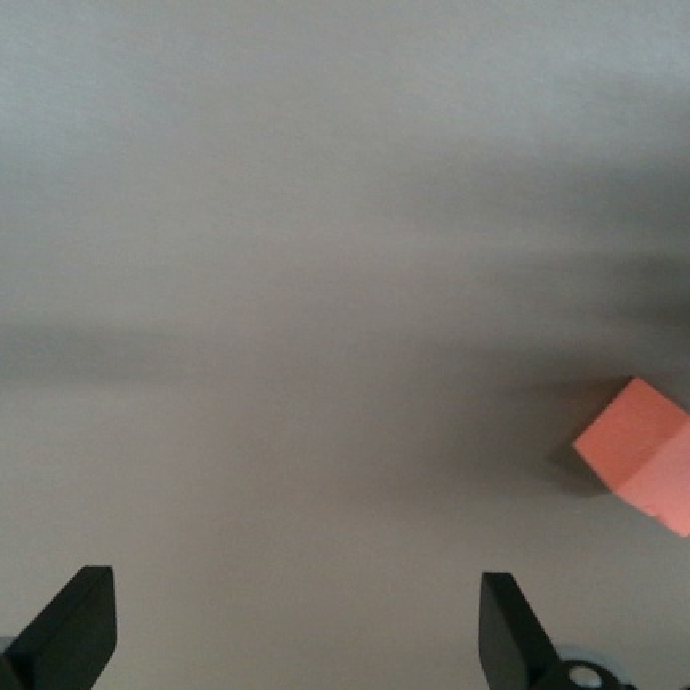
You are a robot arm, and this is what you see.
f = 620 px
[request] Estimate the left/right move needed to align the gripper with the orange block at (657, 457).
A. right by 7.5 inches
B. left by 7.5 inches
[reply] A.
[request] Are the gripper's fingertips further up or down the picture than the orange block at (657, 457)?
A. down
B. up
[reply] A.
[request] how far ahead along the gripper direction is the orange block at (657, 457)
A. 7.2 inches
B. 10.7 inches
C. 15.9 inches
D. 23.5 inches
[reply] A.
